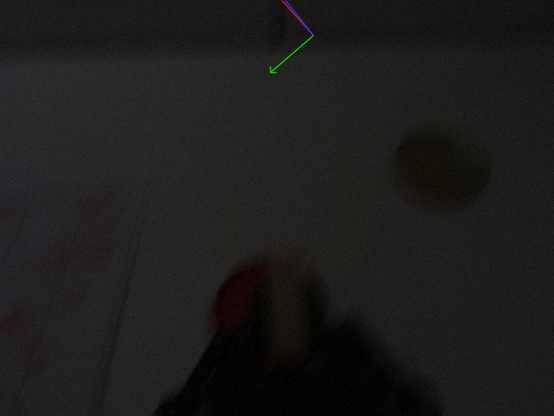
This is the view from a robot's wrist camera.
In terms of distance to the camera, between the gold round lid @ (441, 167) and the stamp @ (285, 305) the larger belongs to the gold round lid.
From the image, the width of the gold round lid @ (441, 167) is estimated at 8.2 centimeters.
